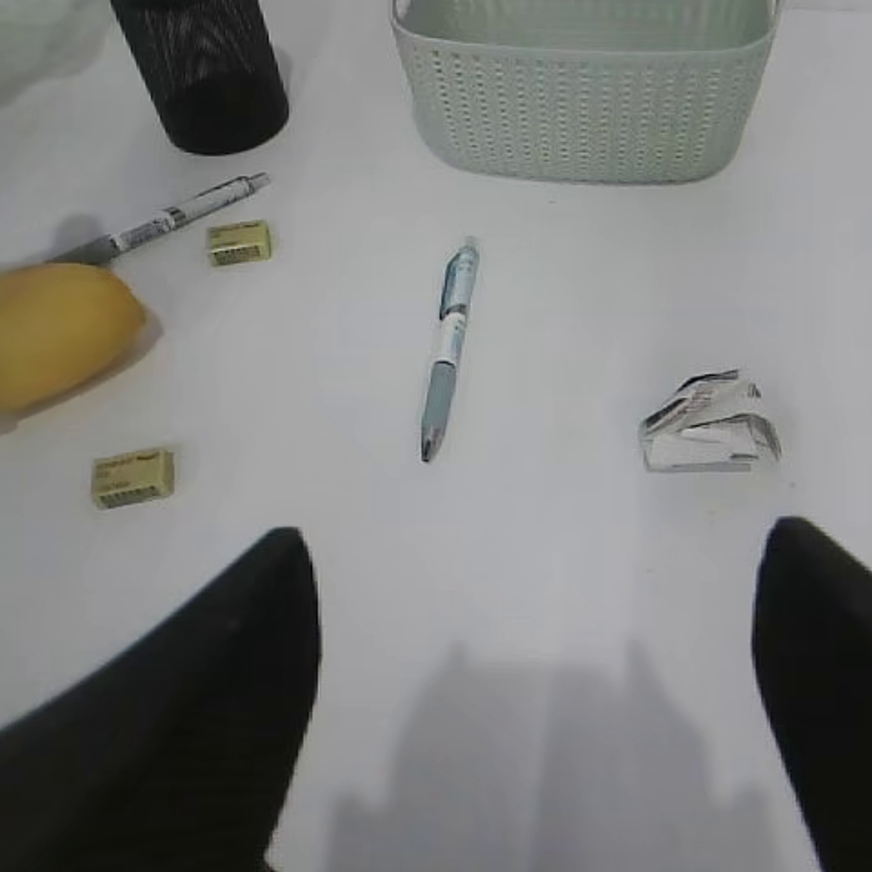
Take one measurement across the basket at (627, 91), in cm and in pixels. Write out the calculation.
Physical size ≈ 18.4 cm
Opposite edges: (413, 91), (756, 91)
Apparent size = 756 − 413 = 343 px
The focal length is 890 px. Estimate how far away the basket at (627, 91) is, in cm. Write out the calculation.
Distance from the camera = focal length × physical size / apparent size = 890 × 18.4 / 343 = 47.7 cm
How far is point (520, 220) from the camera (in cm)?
49.8
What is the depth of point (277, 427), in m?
0.414
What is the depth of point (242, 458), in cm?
40.4
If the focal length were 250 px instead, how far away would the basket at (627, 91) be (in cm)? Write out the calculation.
Distance from the camera = focal length × physical size / apparent size = 250 × 18.4 / 343 = 13.4 cm
